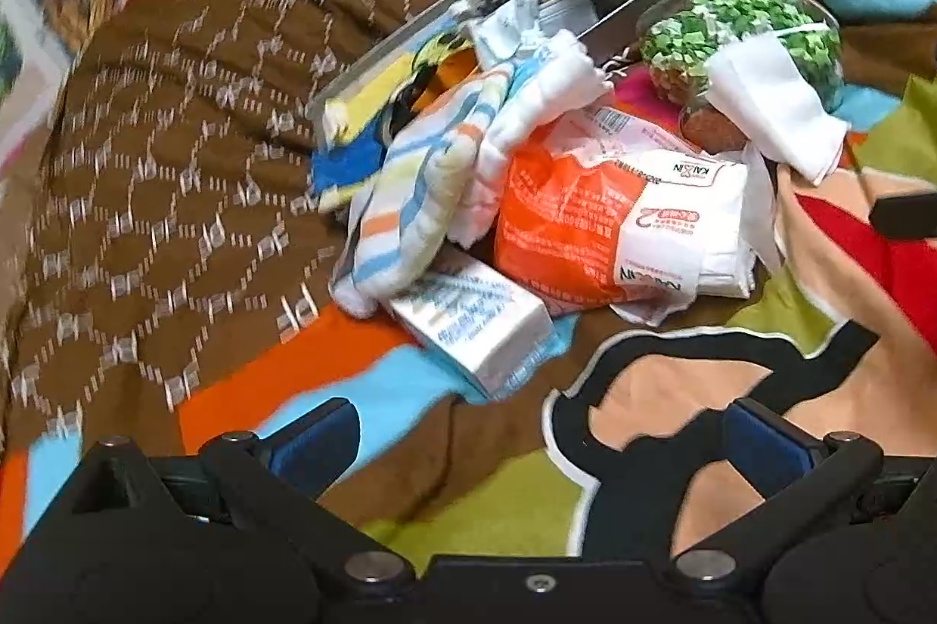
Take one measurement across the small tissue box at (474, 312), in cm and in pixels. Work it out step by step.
True size ≈ 5.4 cm
Endpoints: (440, 353), (505, 277)
Size in pixels = sqrt((505 - 440)^2 + (353 - 277)^2) = 100 px
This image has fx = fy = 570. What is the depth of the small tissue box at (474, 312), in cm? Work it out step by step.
Distance = focal length * true size / size in pixels = 570 * 5.4 / 100 = 30.8 cm
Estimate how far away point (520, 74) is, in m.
0.317
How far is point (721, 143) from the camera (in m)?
0.318
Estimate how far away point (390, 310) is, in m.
0.334
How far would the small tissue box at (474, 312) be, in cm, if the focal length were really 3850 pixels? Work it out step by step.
Distance = focal length * true size / size in pixels = 3850 * 5.4 / 100 = 207.9 cm
